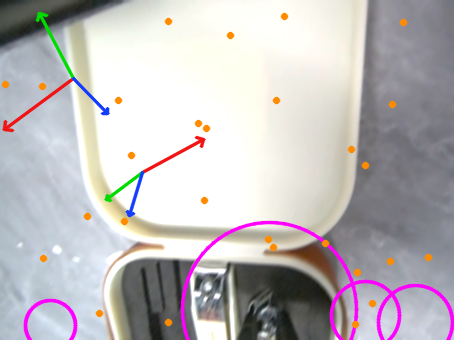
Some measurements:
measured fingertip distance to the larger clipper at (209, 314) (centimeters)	2.2
